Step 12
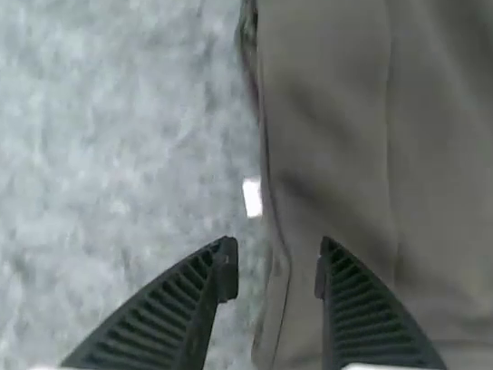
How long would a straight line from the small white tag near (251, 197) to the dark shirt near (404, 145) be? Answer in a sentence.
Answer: Taking depth into account, the small white tag near (251, 197) and the dark shirt near (404, 145) are 3 inches apart.
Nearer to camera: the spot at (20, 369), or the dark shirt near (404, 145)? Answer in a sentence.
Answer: Weighing the spot at (20, 369) against the dark shirt near (404, 145) for camera distance, the nearer is the dark shirt near (404, 145).
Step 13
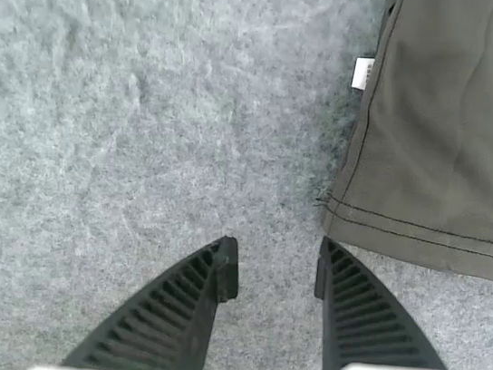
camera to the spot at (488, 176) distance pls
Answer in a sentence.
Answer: Along the camera's viewing axis, the spot at (488, 176) is 8 inches out.
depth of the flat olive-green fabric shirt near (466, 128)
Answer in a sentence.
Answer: The camera is separated from the flat olive-green fabric shirt near (466, 128) by 8 inches.
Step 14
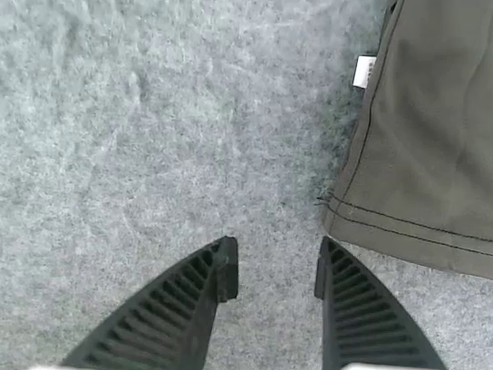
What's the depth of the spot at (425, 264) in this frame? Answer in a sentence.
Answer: The z-distance from the camera to the spot at (425, 264) is 8 inches.
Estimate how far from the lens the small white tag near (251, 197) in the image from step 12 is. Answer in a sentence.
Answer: The distance between the lens and the small white tag near (251, 197) in the image from step 12 is 7 inches.
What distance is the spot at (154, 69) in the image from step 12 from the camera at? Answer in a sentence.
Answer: The estimated depth of the spot at (154, 69) in the image from step 12 from the camera is 7 inches.
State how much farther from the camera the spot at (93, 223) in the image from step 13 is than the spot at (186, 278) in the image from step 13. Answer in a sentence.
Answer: Relative to the spot at (186, 278) in the image from step 13, the spot at (93, 223) in the image from step 13 is further back by 4 inches.
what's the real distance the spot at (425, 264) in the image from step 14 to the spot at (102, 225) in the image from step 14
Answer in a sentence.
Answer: The vector from the spot at (425, 264) in the image from step 14 to the spot at (102, 225) in the image from step 14 has a length of 6 inches.
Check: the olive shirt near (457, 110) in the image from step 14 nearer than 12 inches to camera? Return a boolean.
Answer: true
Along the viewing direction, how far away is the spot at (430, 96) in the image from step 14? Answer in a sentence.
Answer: Seen from the camera, the spot at (430, 96) in the image from step 14 lies at a depth of 7 inches.
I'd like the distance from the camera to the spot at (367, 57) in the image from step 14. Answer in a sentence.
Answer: From the look of it, the spot at (367, 57) in the image from step 14 is 7 inches from the camera.
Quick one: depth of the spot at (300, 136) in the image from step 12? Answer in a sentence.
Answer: The camera sees the spot at (300, 136) in the image from step 12 at a depth of 7 inches.
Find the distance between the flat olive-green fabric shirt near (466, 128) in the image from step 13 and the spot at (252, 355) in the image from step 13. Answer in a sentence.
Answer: Taking depth into account, the flat olive-green fabric shirt near (466, 128) in the image from step 13 and the spot at (252, 355) in the image from step 13 are 6 inches apart.
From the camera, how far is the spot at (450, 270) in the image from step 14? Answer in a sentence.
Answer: Relative to the camera, the spot at (450, 270) in the image from step 14 sits at a depth of 8 inches.
